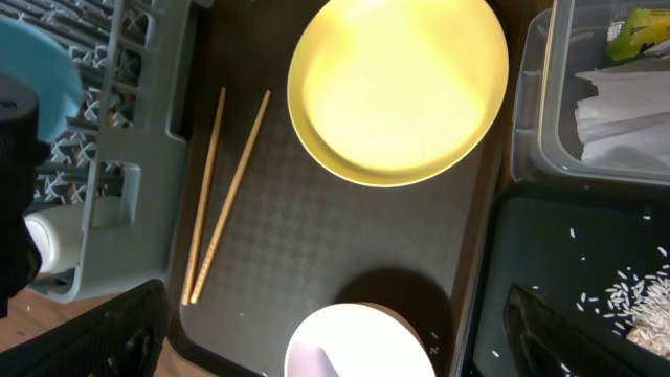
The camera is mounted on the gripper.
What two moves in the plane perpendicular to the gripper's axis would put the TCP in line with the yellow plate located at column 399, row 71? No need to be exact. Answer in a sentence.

The in-plane displacement from the gripper axis to the yellow plate located at column 399, row 71 amounts to 58 millimeters right and 39 millimeters up.

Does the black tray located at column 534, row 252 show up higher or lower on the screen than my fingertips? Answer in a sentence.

In the picture, the black tray located at column 534, row 252 appears higher than the fingertips.

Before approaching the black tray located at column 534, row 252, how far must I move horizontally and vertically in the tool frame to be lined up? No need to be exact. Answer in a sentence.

To line the gripper up with the black tray located at column 534, row 252 in its own frame, it should move 153 millimeters right and 81 millimeters down.

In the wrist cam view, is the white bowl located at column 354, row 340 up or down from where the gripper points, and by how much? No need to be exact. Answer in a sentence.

To bring the jaws onto the white bowl vertically in the wrist view, the gripper should travel 176 millimeters down.

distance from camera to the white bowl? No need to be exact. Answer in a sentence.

The white bowl is at a depth of 298 millimeters.

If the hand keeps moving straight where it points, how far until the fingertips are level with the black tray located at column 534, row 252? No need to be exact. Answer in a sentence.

In the gripper's forward direction, the gap from the tips to the black tray located at column 534, row 252 measures 142 millimeters.

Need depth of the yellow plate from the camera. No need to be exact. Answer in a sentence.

The yellow plate appears at a camera distance of 300 millimeters.

